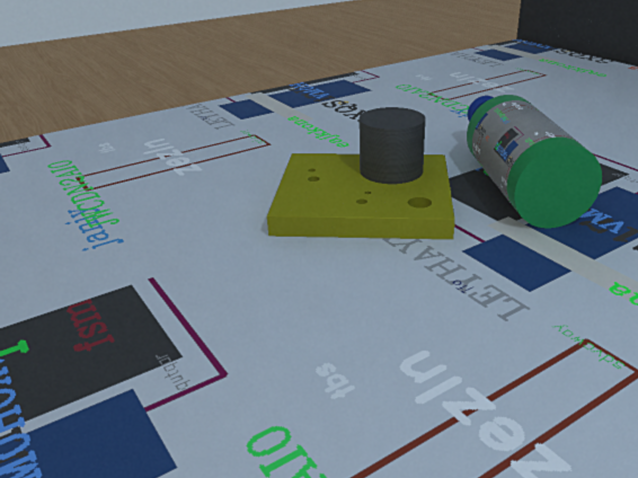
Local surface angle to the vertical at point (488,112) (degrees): 49°
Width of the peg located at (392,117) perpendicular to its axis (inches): 1.9 inches
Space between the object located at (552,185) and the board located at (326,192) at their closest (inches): 0.8 inches
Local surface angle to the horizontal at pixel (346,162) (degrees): 0°
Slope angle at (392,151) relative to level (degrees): 90°
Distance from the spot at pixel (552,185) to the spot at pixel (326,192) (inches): 6.1 inches
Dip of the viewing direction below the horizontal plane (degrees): 30°
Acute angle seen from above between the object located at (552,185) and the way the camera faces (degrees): 3°
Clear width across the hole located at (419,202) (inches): 0.7 inches
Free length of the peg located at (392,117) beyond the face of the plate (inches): 1.7 inches
